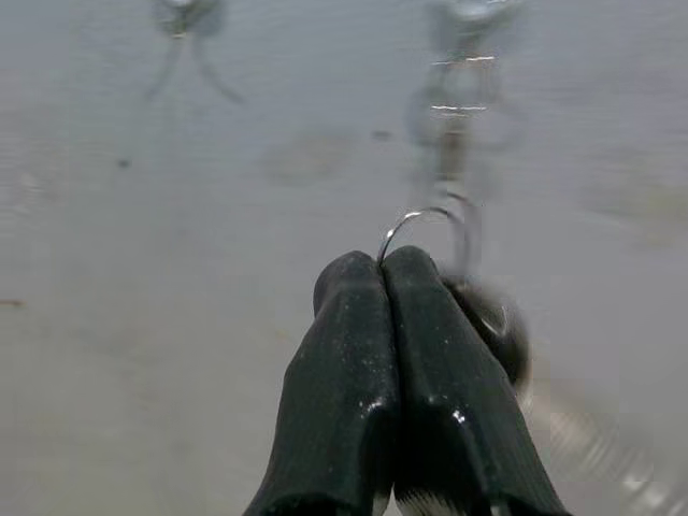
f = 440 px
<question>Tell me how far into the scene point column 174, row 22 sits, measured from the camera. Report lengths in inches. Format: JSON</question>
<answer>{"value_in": 13.9}</answer>
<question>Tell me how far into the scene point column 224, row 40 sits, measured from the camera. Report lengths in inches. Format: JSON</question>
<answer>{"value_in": 13.8}</answer>
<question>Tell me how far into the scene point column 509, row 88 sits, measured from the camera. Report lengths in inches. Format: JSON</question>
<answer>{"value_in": 12.4}</answer>
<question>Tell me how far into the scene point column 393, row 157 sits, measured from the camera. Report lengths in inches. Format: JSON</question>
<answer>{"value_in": 14.0}</answer>
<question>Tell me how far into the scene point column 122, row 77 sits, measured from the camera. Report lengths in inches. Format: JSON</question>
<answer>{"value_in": 15.2}</answer>
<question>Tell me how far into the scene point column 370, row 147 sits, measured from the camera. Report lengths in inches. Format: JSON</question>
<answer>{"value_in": 14.1}</answer>
